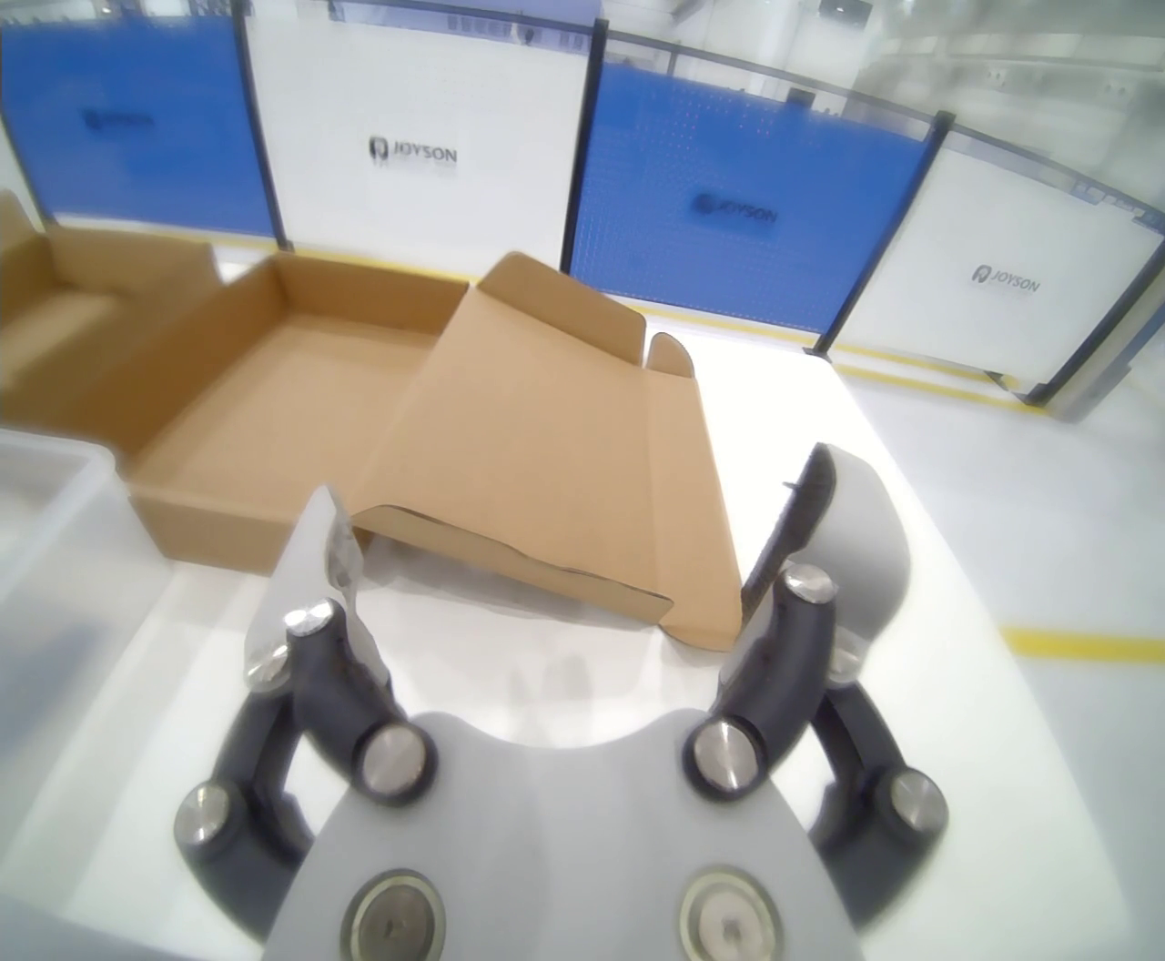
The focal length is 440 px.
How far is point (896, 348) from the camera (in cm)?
247.1
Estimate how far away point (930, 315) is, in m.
2.311
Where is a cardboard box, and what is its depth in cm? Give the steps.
Location: (499, 425)
Endpoints: (118, 367), (714, 468)
Size in pixels = sqrt((714 - 118)^2 + (468 - 367)^2) = 604 px
True size: about 48.3 cm
Depth = focal length * true size / size in pixels = 440 * 48.3 / 604 = 35.2 cm
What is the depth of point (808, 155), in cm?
184.0
